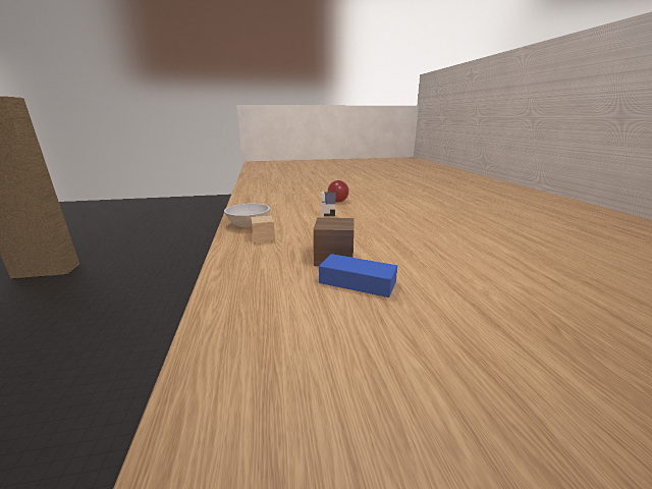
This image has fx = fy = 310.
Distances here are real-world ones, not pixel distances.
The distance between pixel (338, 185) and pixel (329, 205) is 113 millimetres.
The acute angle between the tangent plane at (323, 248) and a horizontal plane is 90°.
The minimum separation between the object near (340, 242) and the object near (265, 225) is 88 millimetres.
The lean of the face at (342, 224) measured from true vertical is 90°.
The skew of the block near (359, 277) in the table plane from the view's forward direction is 67°.
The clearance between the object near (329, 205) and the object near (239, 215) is 115 millimetres.
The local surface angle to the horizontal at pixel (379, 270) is 0°.
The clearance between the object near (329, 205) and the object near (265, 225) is 146 millimetres.
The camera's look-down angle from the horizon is 22°.
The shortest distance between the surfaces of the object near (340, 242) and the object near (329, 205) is 192 millimetres.
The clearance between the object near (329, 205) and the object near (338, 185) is 94 millimetres.
